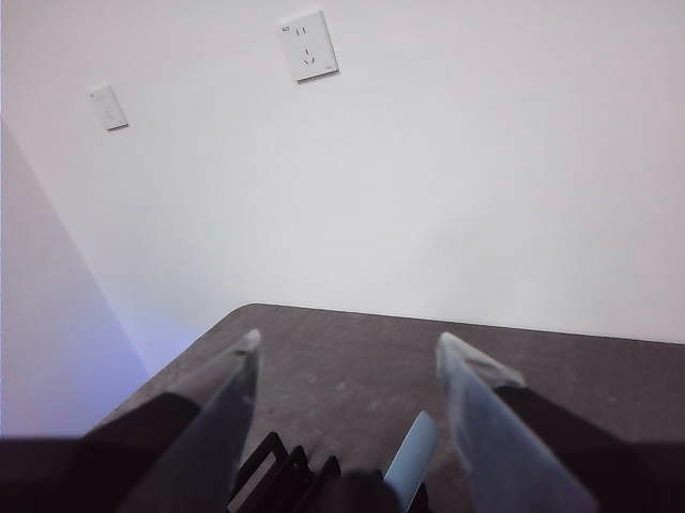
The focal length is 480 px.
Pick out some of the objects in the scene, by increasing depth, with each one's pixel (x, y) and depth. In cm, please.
- light blue cylindrical object: [405, 476], 40.7 cm
- black rack: [289, 485], 58.5 cm
- white wall switch: [306, 42], 72.7 cm
- white wall switch: [104, 100], 101.2 cm

